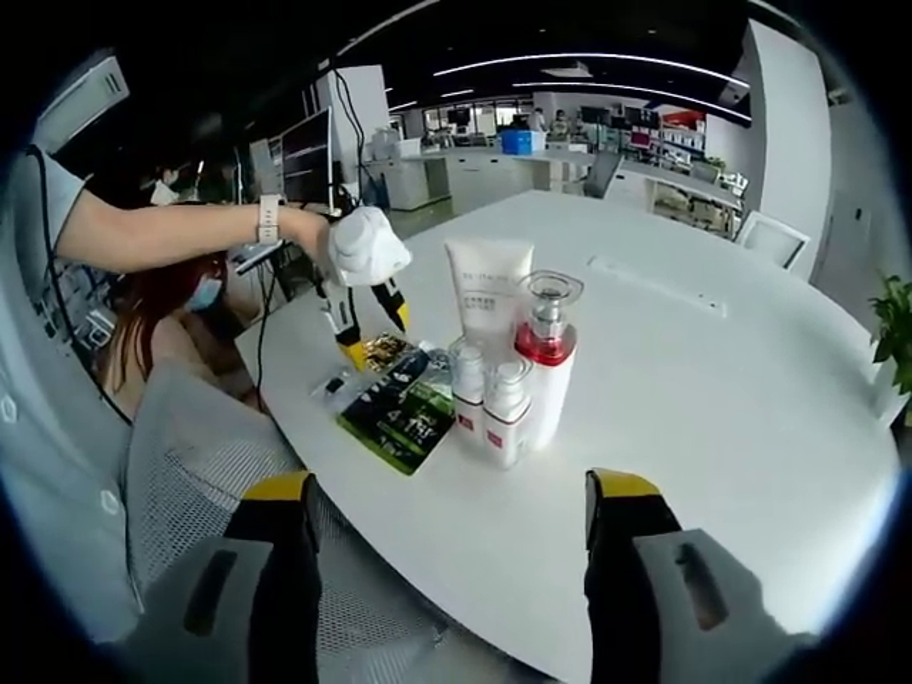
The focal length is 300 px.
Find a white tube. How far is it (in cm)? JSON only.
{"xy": [489, 267], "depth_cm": 19.4}
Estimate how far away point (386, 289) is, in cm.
36.2
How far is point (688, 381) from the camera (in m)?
0.288
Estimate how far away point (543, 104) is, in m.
4.094
